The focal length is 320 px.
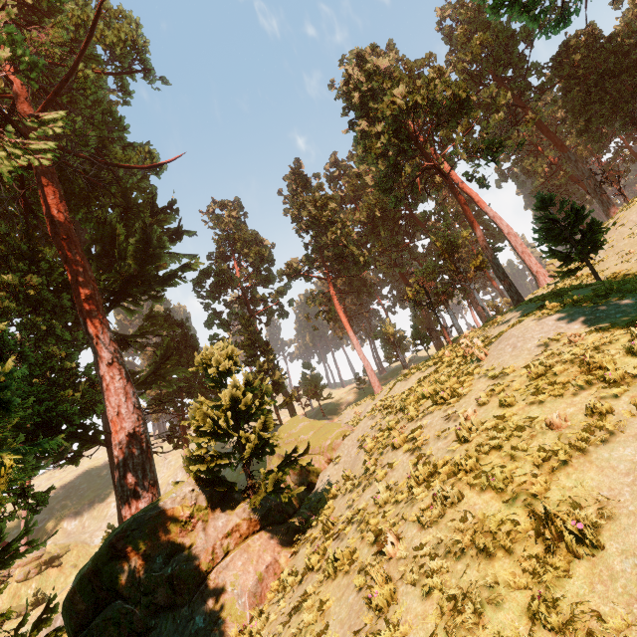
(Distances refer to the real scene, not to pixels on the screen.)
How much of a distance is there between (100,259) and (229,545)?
28332 millimetres

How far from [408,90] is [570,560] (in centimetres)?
2488

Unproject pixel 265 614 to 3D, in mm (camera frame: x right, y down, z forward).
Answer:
(-1398, 7772, 8359)

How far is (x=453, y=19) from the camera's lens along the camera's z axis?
156 ft

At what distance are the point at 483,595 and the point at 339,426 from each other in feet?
46.4

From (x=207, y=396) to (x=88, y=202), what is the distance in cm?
2243

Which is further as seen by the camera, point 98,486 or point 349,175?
point 98,486

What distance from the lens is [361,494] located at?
9617 millimetres

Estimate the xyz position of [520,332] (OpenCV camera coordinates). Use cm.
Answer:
(661, 47, 1045)

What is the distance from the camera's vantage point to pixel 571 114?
38.5m

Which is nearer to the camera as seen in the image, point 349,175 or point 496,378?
point 496,378

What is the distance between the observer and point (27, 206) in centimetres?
2217

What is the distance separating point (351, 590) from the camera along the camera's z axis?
6270 millimetres

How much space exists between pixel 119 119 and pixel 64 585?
56204mm

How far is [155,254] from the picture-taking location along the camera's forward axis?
87.1ft

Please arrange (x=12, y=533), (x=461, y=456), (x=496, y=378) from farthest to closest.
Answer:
(x=12, y=533) > (x=496, y=378) > (x=461, y=456)

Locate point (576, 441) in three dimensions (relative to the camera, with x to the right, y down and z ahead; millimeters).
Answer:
(4463, 2124, 5504)

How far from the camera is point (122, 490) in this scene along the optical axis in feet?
45.5

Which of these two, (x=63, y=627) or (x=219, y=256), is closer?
(x=63, y=627)

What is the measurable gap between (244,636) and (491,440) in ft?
26.6

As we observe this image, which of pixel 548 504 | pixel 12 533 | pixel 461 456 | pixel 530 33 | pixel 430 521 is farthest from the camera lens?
pixel 12 533

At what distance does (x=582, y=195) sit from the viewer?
57.1 metres

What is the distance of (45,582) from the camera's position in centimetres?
4141
